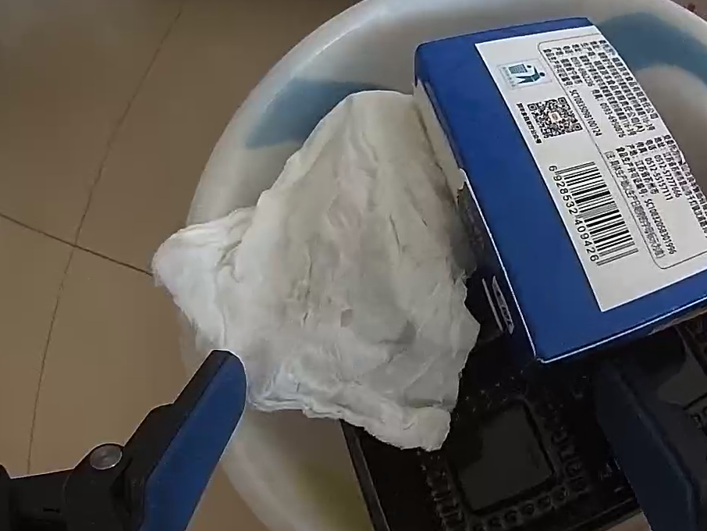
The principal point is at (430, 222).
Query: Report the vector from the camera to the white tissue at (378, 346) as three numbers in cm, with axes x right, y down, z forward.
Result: (-0.9, 2.7, 10.6)
